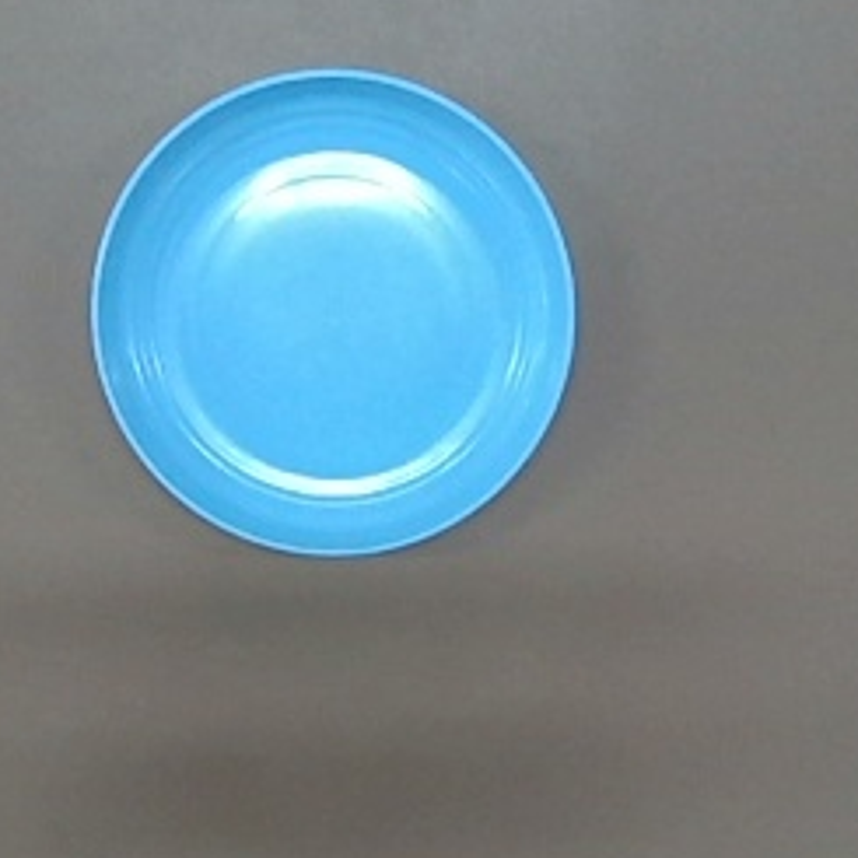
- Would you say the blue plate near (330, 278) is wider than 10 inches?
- No
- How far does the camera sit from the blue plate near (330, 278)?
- Approx. 56.9 centimeters
